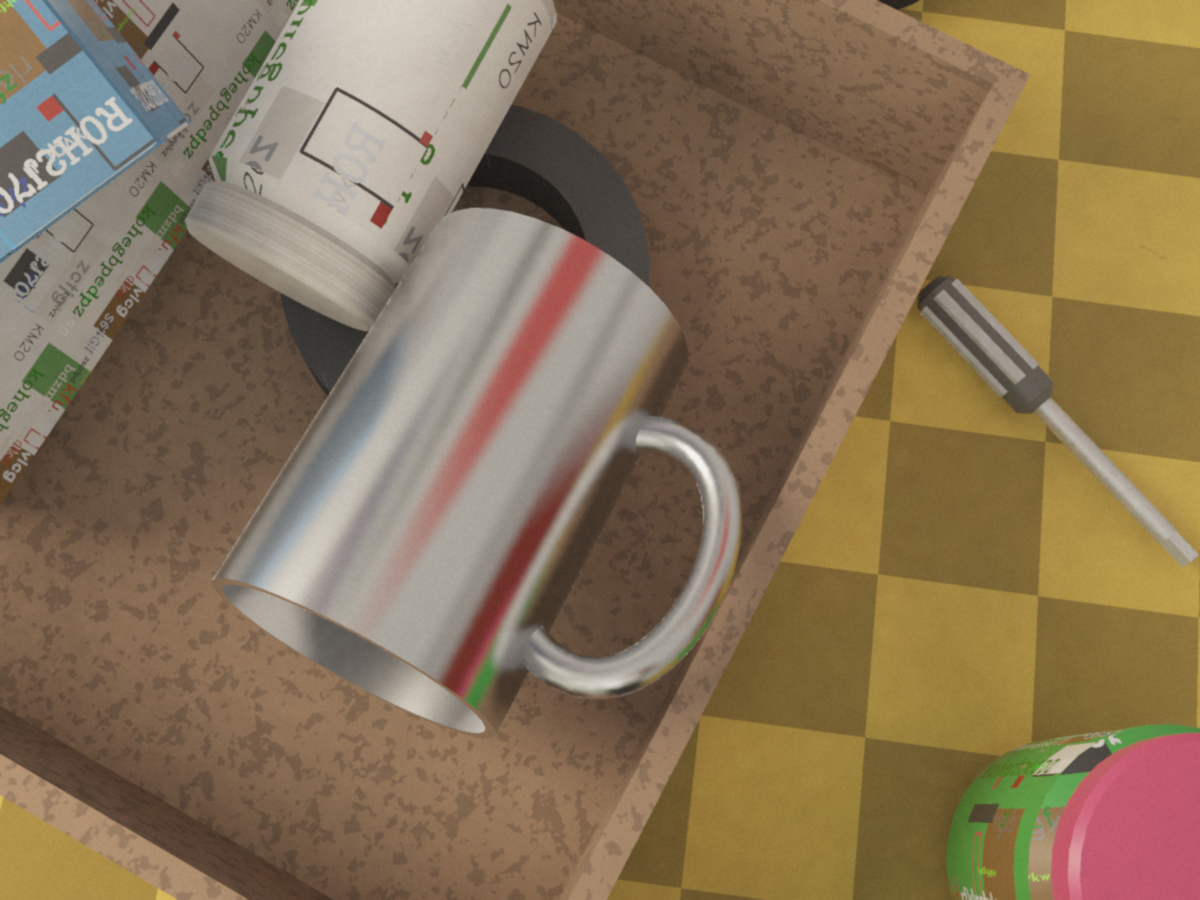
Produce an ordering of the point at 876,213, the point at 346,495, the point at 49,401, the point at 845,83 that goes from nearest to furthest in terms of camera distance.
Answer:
the point at 346,495
the point at 49,401
the point at 845,83
the point at 876,213

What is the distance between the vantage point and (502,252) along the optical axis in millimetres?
330

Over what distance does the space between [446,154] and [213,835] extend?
0.202m

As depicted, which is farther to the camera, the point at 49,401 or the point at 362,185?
the point at 49,401

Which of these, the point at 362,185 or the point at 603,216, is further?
the point at 603,216

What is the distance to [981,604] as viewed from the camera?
417mm

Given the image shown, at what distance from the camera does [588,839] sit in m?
0.392

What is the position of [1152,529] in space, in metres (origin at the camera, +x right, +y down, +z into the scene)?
(0.170, 0.025, 0.414)

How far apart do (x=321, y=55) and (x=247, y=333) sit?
10.9 centimetres

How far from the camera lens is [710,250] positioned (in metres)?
0.441

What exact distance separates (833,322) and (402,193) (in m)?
0.152

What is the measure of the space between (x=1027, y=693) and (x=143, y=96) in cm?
30.1

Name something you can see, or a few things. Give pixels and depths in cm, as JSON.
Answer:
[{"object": "jar", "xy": [362, 142], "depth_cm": 35.1}, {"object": "mug", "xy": [482, 480], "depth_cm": 30.8}]

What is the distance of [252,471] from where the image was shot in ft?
1.372

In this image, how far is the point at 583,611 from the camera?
1.344ft

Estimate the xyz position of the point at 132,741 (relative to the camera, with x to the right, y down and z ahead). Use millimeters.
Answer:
(-138, 86, 396)

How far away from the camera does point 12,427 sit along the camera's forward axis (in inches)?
14.83

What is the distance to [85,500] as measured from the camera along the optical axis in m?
0.414
